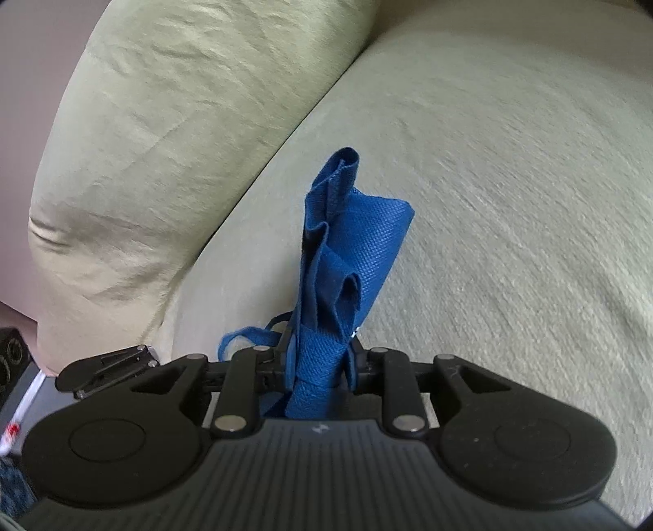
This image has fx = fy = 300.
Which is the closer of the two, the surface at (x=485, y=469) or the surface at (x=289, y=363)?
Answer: surface at (x=485, y=469)
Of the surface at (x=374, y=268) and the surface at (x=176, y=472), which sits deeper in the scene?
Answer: surface at (x=374, y=268)
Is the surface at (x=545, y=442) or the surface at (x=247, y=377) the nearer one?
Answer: surface at (x=545, y=442)
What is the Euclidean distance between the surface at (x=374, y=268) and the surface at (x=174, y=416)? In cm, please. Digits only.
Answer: 8.5
